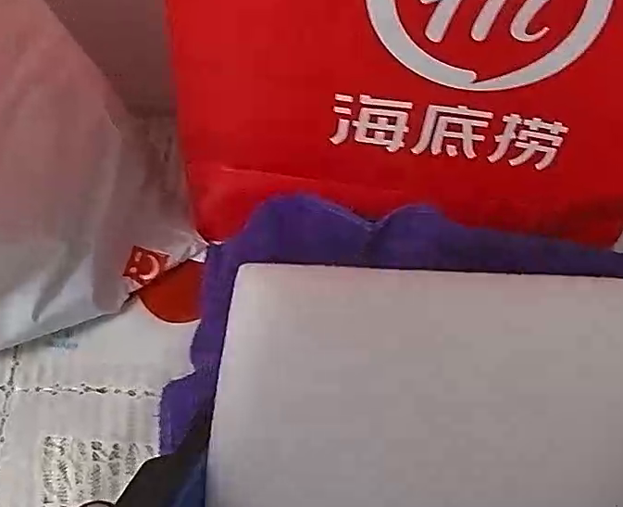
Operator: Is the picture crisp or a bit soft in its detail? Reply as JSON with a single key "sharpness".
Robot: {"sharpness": "a bit soft"}
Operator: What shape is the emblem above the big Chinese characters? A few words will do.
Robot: Round, like a ring
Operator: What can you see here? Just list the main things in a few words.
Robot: Red bag, whitish plastic bag, purple cloth, pale flat slab, patterned surface
Operator: From where this photo was taken, how far away is the flat white sponge block located at x=435, y=397?
Robot: about 9.4cm
Operator: How far is the spot at x=275, y=149 from me, looking through this camera?
Robot: about 24.1cm
Operator: At what distance from the camera does the spot at x=18, y=336 appear?
Robot: about 22.2cm
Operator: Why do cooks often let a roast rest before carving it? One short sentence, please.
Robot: Resting helps the meat hold on to its juices when it is cut.
